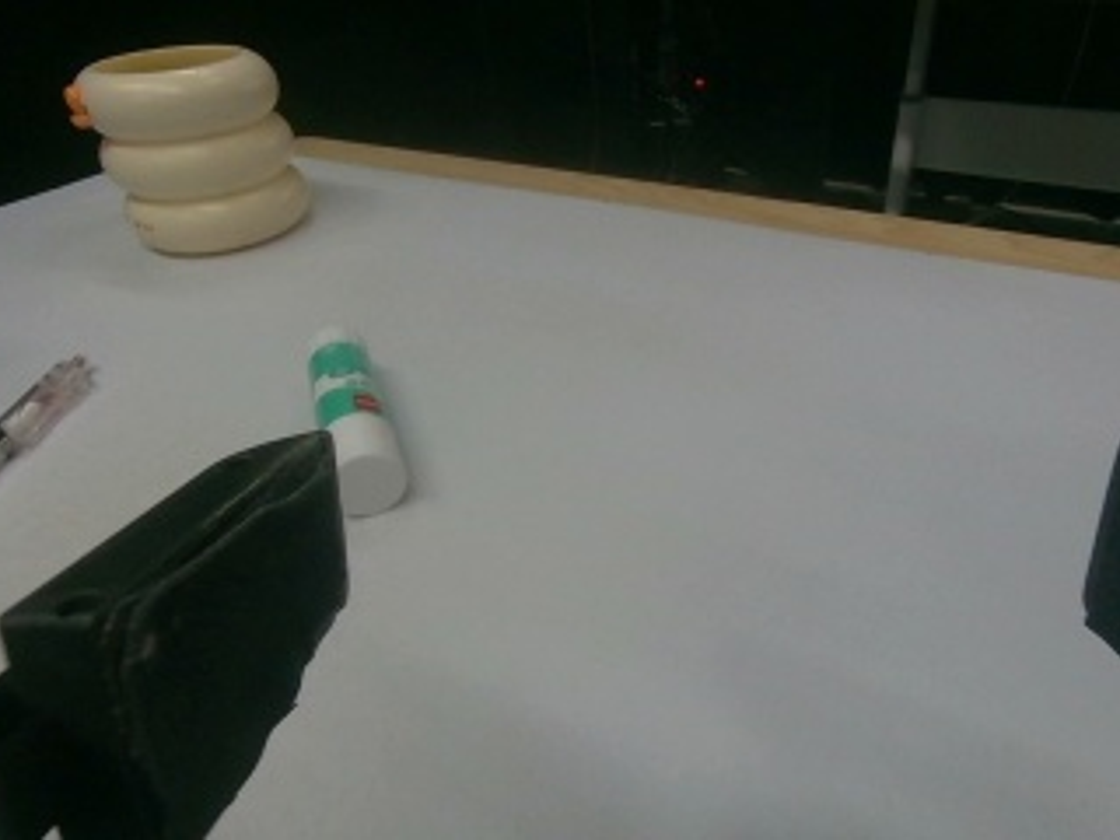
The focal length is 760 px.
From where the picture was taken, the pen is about 29.0cm away.
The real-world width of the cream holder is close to 9.4cm.
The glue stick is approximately 2.0cm in width.
